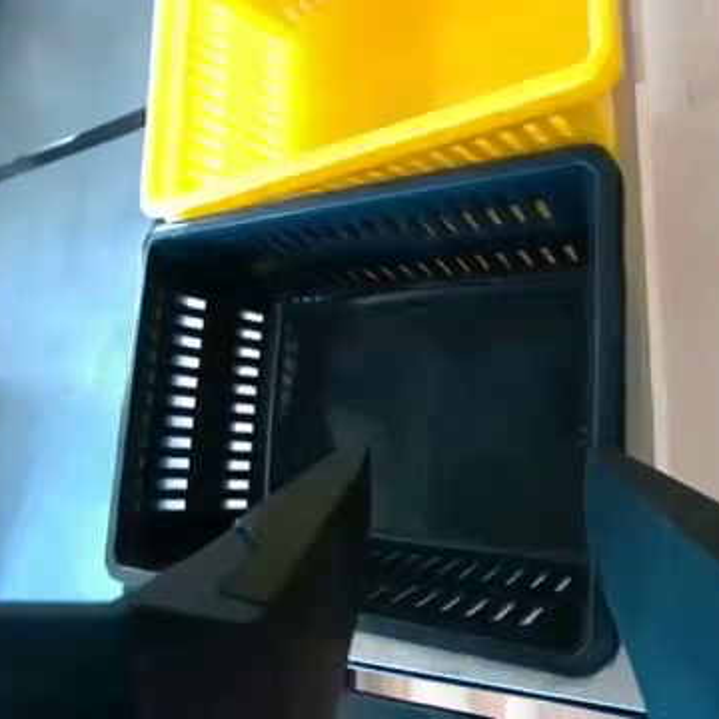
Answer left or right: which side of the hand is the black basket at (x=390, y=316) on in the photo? Left
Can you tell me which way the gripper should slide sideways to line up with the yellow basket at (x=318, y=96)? Left
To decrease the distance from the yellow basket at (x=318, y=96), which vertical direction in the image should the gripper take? Up
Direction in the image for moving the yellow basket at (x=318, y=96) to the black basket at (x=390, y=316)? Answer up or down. Down
